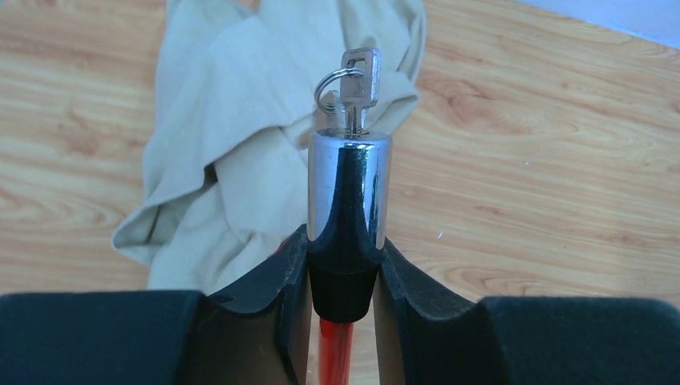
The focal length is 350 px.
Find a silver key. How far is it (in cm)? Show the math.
Pixel: (358, 86)
Edge pixels: (356, 133), (362, 48)
Size in pixels = sqrt((362 - 356)**2 + (133 - 48)**2) = 85 px
Real size ~ 2.4 cm
Distance from the camera = focal length * real size / size in pixels = 350 * 2.4 / 85 = 9.9 cm
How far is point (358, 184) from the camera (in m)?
0.10
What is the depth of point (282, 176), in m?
0.26
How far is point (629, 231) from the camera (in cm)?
35.4
